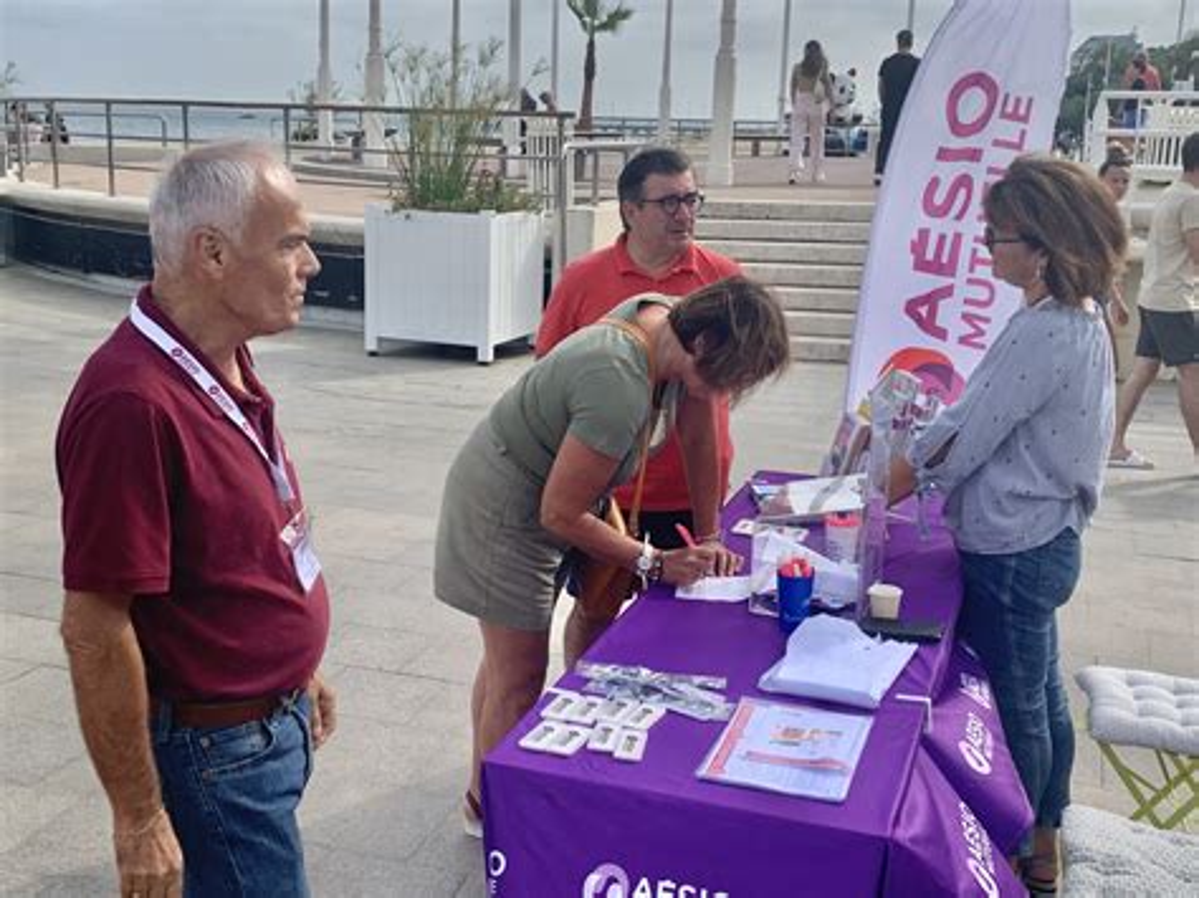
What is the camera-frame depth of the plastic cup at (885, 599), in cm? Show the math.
Edge pixels: (884, 583), (884, 619)
Physical size parallel to the image plane ≈ 7.9 cm
Apparent size = 619 - 583 = 36 px
Focal length ≈ 1210 px
Distance from the camera = focal length * physical size / apparent size = 1210 * 7.9 / 36 = 265.5 cm
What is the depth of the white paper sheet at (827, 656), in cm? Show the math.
Edge pixels: (758, 686), (916, 646)
Physical size parallel to the image plane ≈ 30.9 cm
Apparent size = sqrt((916 - 758)^2 + (686 - 646)^2) = 163 px
Distance from the camera = focal length * physical size / apparent size = 1210 * 30.9 / 163 = 229.4 cm
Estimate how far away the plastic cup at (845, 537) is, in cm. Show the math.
Edge pixels: (843, 512), (842, 561)
Physical size parallel to the image plane ≈ 12.2 cm
Apparent size = sqrt((843 - 842)^2 + (561 - 512)^2) = 49 px
Distance from the camera = focal length * physical size / apparent size = 1210 * 12.2 / 49 = 301.3 cm
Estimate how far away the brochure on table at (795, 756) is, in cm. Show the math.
Edge pixels: (717, 738), (859, 761)
Physical size parallel to the image plane ≈ 23.4 cm
Apparent size = sqrt((859 - 717)^2 + (761 - 738)^2) = 144 px
Distance from the camera = focal length * physical size / apparent size = 1210 * 23.4 / 144 = 196.6 cm
